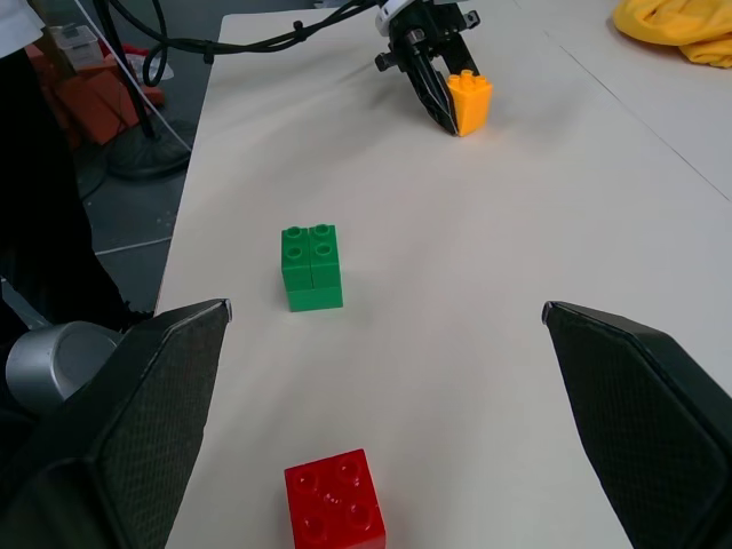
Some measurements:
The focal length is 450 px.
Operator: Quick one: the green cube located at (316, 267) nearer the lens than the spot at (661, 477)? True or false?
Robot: False
